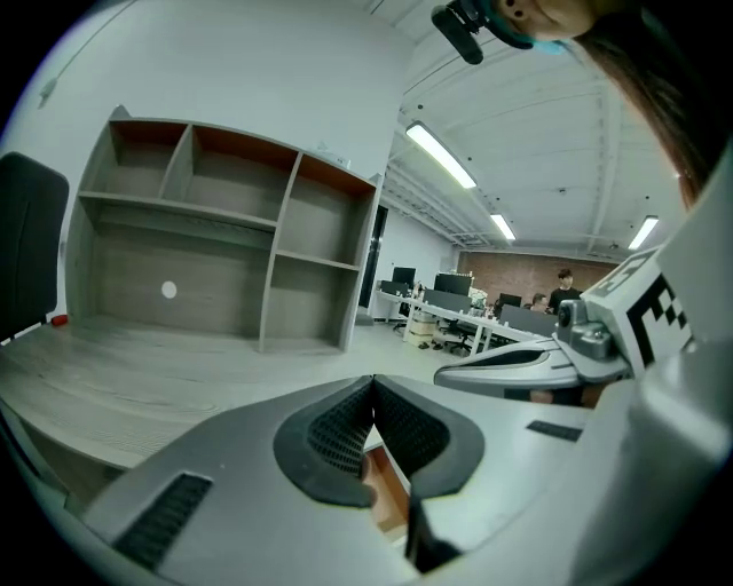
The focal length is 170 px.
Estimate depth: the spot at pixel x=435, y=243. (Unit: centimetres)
~463.4 centimetres.

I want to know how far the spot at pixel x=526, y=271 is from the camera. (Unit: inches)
~143.7 inches.

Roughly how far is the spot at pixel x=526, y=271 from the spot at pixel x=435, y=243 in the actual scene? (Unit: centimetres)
~261.9 centimetres.

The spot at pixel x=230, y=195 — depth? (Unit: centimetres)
~39.2 centimetres.

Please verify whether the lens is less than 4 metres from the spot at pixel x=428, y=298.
Yep.

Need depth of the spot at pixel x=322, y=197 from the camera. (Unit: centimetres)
~54.4 centimetres.

